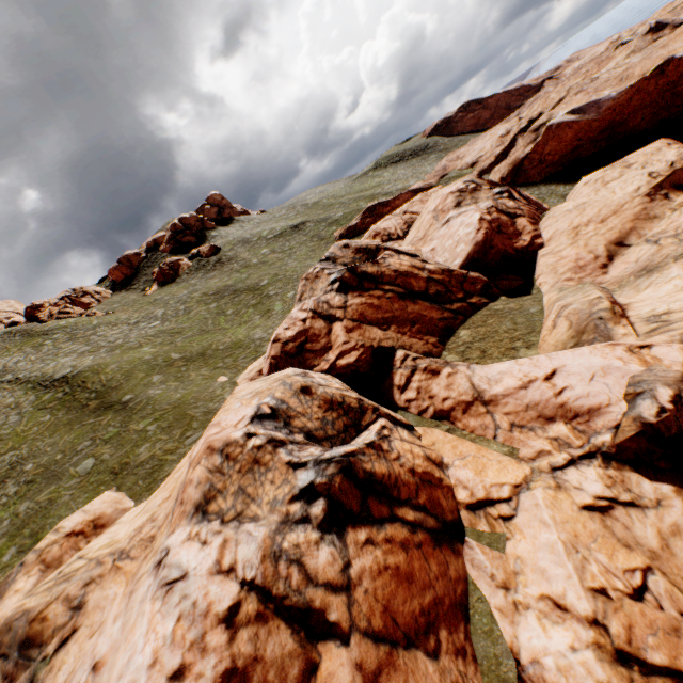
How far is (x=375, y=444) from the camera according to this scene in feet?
42.5

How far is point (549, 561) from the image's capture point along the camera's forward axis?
10.5 meters

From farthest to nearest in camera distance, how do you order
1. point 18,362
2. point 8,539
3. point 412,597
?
point 18,362, point 8,539, point 412,597

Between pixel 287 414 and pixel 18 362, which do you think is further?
pixel 18 362

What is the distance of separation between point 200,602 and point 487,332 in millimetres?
19561

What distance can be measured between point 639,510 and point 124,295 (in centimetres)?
7017

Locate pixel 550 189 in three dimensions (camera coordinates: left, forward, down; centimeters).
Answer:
(-2295, 3756, -1673)

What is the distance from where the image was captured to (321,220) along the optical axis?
194 ft

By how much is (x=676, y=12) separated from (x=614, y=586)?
89.2 metres

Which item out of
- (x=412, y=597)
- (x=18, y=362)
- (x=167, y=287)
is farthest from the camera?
(x=167, y=287)

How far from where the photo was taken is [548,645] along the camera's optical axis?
904cm

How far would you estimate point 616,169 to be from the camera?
28.6 meters

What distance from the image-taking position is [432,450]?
606 inches

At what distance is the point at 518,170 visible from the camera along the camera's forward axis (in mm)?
41812

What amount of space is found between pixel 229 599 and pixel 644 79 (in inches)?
2123

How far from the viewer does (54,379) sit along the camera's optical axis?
111 ft

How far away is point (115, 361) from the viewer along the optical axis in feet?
111

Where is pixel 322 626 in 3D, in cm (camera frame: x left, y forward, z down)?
(46, 845, 707)

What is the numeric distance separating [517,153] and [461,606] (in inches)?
1875

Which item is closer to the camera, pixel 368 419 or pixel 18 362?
pixel 368 419

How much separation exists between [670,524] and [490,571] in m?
5.74

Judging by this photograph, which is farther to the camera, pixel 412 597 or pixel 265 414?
pixel 265 414

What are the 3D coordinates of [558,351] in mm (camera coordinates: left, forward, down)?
(-10215, 16062, 477)
